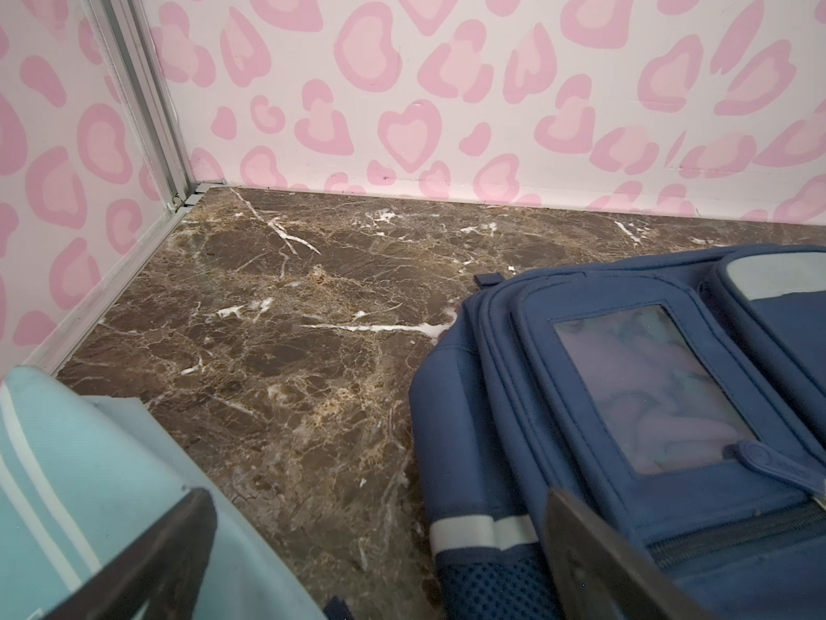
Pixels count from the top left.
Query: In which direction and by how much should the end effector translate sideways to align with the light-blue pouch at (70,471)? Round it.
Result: 4in left
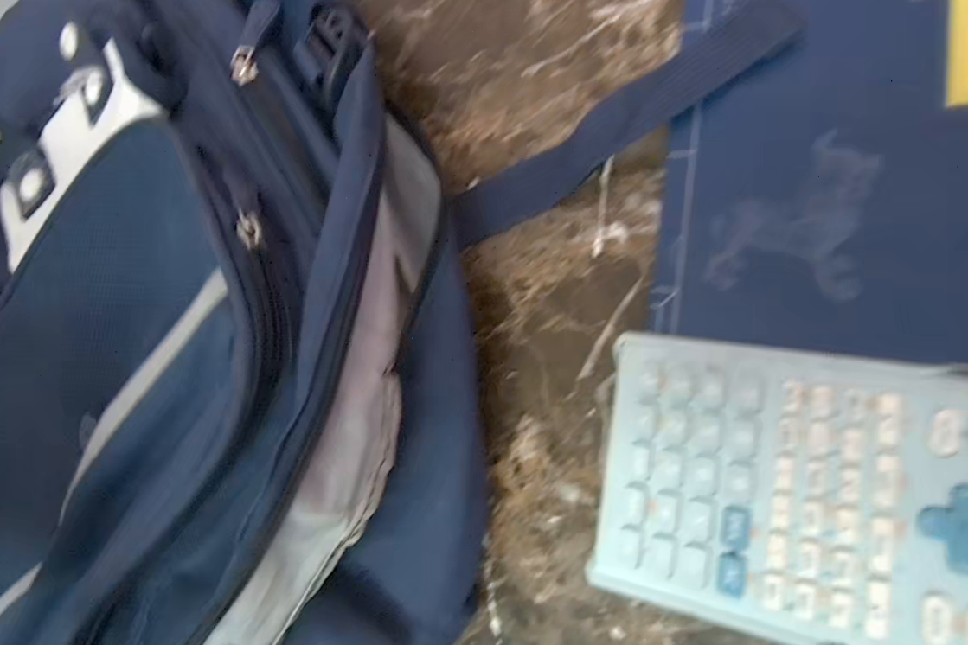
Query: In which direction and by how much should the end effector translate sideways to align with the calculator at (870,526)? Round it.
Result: 4in right
